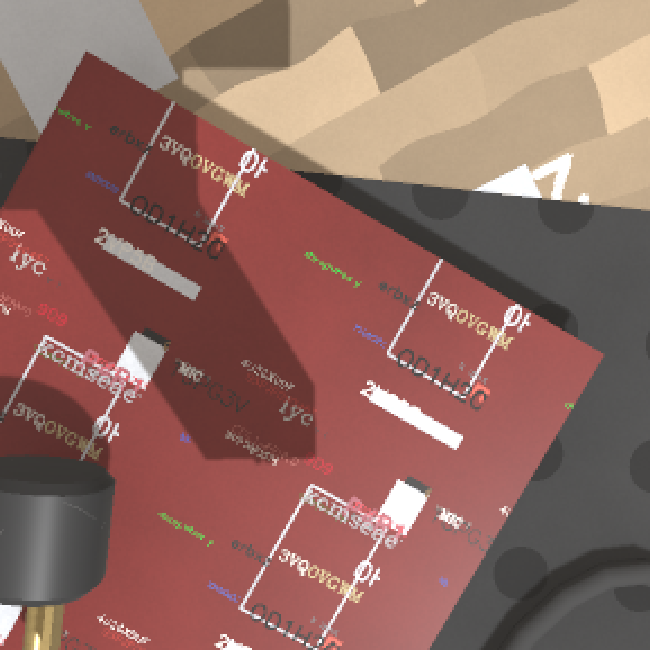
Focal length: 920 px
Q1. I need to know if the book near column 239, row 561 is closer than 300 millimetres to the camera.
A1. yes

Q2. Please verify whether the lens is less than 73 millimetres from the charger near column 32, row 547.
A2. no

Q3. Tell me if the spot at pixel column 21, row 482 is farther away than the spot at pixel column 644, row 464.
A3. no

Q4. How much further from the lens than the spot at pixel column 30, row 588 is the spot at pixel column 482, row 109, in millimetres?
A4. 34 millimetres

